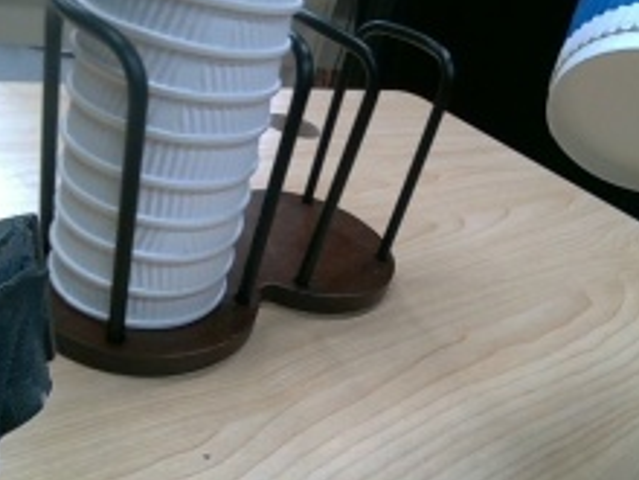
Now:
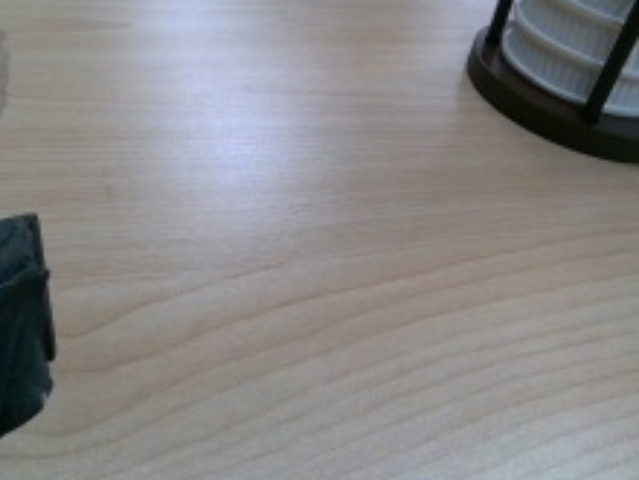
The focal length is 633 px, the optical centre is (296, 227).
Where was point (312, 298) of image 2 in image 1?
out of view
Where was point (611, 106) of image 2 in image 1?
[142, 321]
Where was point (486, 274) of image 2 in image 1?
out of view
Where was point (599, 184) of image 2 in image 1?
[120, 413]
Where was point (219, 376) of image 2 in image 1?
out of view
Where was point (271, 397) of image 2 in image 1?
out of view
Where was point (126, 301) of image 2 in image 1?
out of view
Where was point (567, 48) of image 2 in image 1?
[87, 271]
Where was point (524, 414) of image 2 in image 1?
out of view
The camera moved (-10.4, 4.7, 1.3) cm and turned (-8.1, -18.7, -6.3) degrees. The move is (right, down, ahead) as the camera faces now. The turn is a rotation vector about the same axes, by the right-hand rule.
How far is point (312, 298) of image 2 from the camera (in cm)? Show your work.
Same point in image 1: out of view, so can't triangulate
Estimated depth ≈ 16.8 cm
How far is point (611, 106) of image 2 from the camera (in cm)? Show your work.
Same point in image 1: (142, 321)
Lens distortion: small
Without the rotation = (142, 321) rotated by (8.1, 18.7, 6.3) degrees = (348, 223)
Shift in x = 348 - 611 = -263 px
Pixels from centre = 348 - 296 = 52 px
Depth = (focal length × move right - pixels from centre × move ahead) / shift = (633 × (-10.4) - 52 × 1.3) / (-263) = (-6583.2 - 67.6) / (-263) = -6650.8 / (-263) = 25.3 cm
